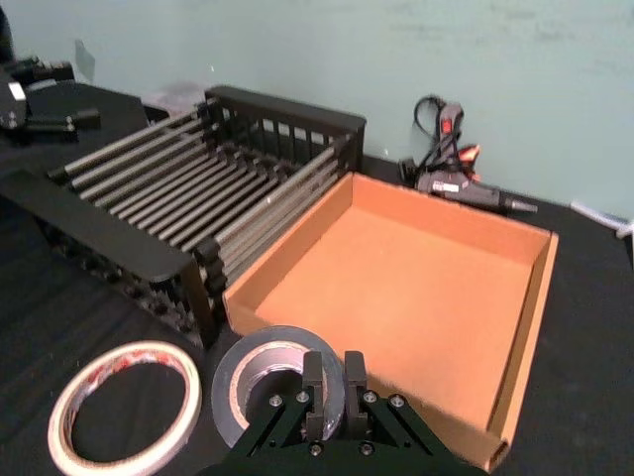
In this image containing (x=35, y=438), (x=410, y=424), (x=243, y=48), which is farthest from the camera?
(x=243, y=48)

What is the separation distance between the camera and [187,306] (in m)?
0.28

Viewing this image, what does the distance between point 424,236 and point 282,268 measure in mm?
148

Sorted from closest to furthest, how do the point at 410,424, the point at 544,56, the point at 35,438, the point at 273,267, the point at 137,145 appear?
the point at 410,424, the point at 35,438, the point at 273,267, the point at 544,56, the point at 137,145

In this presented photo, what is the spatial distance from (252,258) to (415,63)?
0.29 meters

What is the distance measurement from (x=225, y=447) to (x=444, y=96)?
395mm

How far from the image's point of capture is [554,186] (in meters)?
0.42

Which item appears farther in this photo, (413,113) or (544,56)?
(413,113)

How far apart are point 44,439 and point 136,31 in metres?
0.63

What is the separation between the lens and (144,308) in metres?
0.32

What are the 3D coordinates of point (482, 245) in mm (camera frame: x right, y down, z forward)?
(155, 1, 369)

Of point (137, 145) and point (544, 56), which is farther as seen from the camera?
point (137, 145)

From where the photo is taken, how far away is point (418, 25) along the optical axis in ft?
1.32

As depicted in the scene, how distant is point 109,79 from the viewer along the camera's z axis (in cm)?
74.8

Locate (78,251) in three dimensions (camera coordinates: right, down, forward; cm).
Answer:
(-22.7, 0.7, 36.5)

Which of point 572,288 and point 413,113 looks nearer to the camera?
point 572,288

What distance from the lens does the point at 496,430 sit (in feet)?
0.72

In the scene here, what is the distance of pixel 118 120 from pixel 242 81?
8.95 inches

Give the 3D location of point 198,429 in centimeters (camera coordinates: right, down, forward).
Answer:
(-7.7, 11.9, 24.8)

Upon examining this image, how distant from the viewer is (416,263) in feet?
1.18

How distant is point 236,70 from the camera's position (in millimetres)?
569

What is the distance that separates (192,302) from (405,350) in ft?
0.51

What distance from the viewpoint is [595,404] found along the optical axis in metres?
0.26
